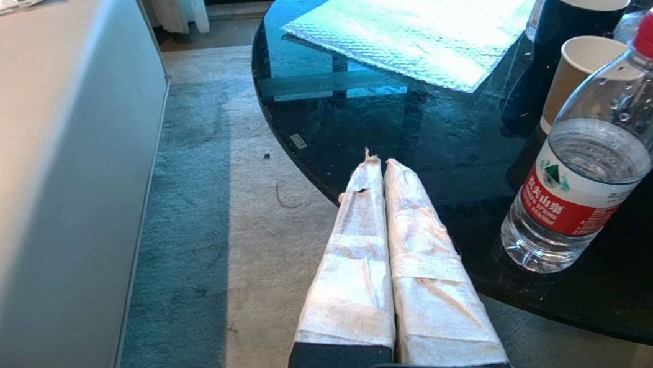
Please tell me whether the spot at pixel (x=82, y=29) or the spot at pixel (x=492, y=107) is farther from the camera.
spot at pixel (x=82, y=29)
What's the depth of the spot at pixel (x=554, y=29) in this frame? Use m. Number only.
0.490
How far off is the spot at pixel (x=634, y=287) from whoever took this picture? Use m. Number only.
0.323
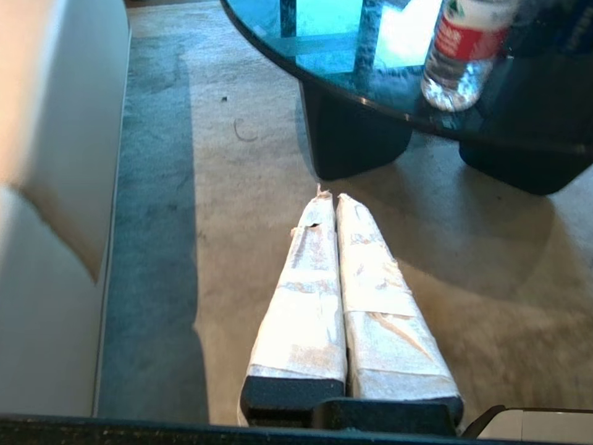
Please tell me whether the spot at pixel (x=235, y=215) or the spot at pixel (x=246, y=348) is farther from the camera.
spot at pixel (x=235, y=215)
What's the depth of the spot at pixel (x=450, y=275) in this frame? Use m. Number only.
0.819
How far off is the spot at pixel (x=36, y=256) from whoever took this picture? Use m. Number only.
0.431
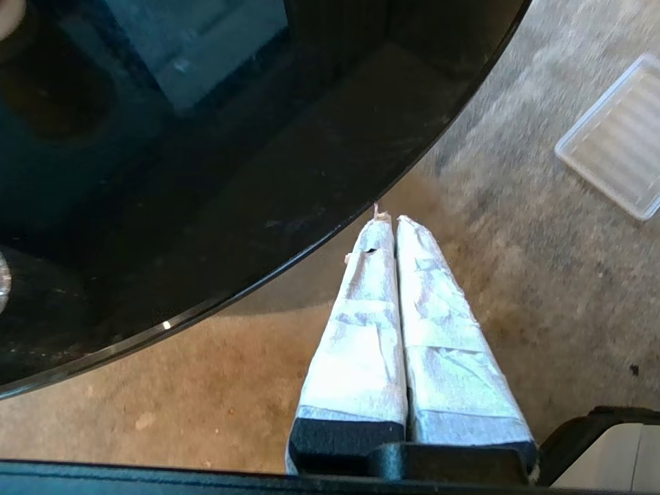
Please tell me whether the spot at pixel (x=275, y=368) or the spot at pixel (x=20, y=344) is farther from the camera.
spot at pixel (x=275, y=368)
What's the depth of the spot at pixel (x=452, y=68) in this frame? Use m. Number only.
0.269
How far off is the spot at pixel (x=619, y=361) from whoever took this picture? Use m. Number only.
0.623
